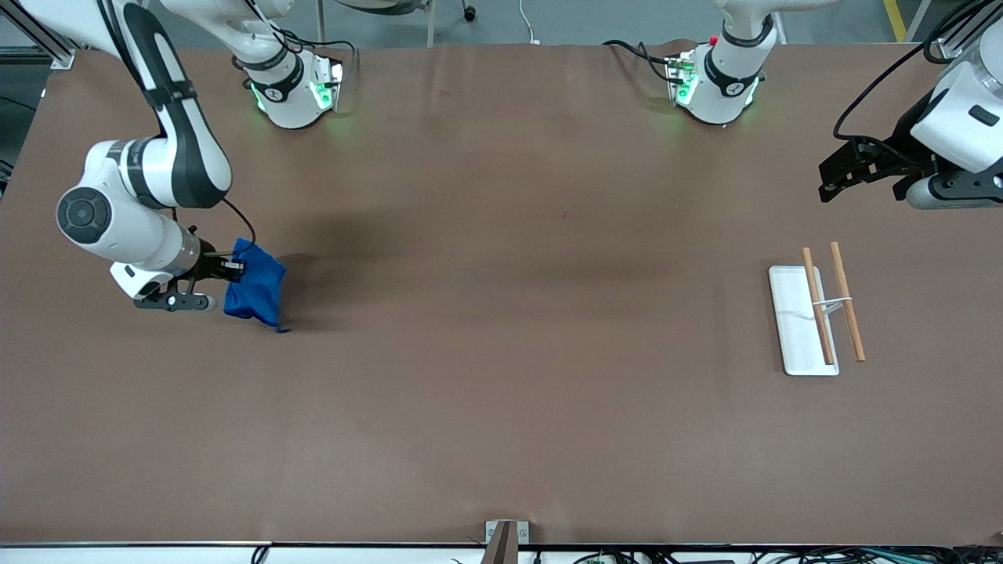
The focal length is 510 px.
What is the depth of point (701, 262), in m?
1.153
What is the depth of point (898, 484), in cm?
98.0
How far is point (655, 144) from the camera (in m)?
1.269
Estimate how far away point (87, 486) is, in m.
1.010
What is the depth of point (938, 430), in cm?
101.5
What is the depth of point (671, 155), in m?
1.256
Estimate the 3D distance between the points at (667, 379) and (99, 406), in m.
1.187
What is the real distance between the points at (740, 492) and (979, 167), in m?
0.752
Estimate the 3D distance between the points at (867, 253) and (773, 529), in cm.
64.9
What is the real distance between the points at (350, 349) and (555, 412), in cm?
45.4
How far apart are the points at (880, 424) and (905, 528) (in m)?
0.189
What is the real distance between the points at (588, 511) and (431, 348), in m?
0.449
